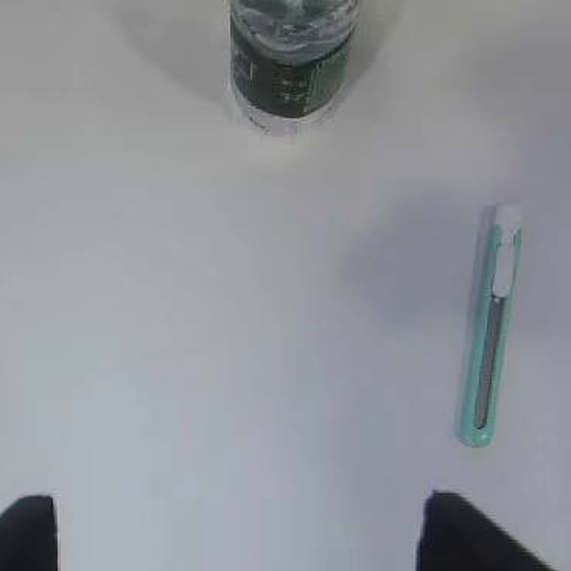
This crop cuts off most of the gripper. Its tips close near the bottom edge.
The gripper is lined up with the bottle once it moves 2.6 cm right and 7.5 cm up.
Counting only the direction the gripper points, the bottle is ahead of the jaw tips by 26.3 cm.
